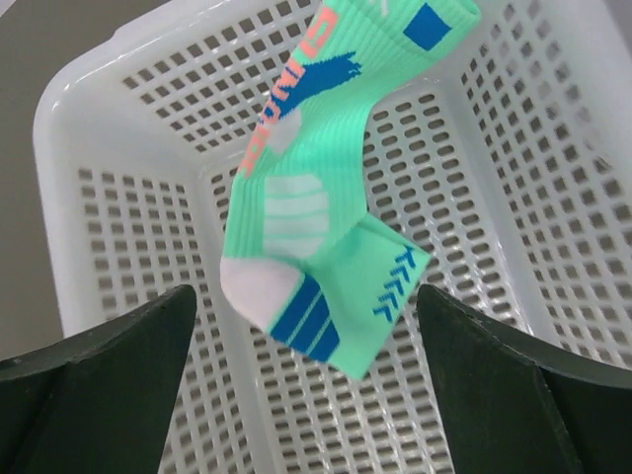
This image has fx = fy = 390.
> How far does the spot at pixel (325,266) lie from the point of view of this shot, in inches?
roughly 9.4 inches
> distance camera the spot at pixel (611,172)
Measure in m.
roughly 0.149 meters
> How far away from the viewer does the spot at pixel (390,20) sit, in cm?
roughly 17.5 centimeters
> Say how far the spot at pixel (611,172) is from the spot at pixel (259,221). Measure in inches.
roughly 6.9 inches
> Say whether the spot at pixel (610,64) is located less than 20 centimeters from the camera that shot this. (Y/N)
Y
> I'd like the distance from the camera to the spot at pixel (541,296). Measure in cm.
roughly 21.8 centimeters
